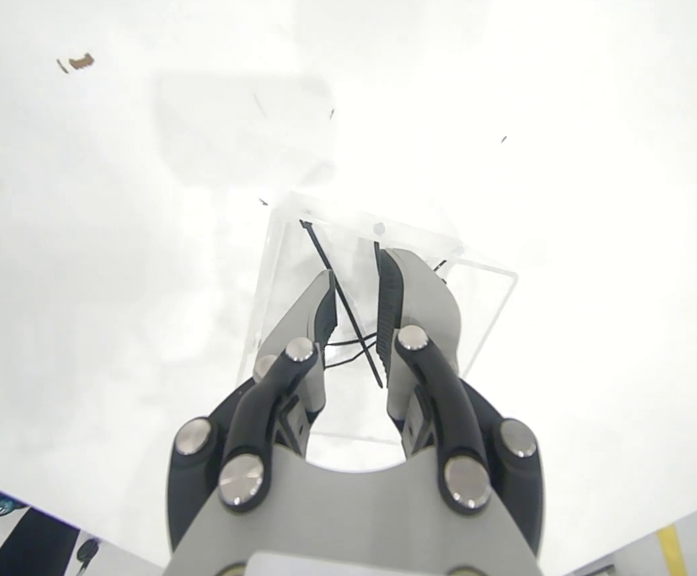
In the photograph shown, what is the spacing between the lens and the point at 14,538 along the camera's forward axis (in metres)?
0.656

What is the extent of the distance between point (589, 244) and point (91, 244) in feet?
0.799

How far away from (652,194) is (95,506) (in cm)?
37.4

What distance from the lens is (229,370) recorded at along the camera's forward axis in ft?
0.560

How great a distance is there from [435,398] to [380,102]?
0.113 metres

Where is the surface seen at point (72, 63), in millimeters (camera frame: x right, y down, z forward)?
(-100, -82, 106)

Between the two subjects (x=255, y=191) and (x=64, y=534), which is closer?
(x=255, y=191)

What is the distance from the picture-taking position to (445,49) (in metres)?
0.111

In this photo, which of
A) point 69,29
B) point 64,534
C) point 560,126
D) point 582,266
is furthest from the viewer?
point 64,534

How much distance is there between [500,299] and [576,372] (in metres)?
0.086

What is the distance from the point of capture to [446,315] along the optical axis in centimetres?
9.8

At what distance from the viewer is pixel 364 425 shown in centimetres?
19.8

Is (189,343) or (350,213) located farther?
(189,343)

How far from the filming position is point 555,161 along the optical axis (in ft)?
0.437

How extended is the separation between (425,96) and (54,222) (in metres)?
0.166

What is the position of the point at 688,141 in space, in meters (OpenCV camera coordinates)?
(0.164, -0.071, 0.133)

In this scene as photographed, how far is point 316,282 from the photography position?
0.119m

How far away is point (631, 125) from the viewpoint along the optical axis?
12.8cm

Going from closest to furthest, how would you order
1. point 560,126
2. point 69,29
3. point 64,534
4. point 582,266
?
point 69,29
point 560,126
point 582,266
point 64,534

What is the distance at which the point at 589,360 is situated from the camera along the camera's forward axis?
7.48 inches

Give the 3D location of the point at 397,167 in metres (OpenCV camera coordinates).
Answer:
(0.022, -0.055, 0.130)

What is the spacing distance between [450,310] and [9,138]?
0.580 ft

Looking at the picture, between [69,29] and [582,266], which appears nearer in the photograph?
[69,29]
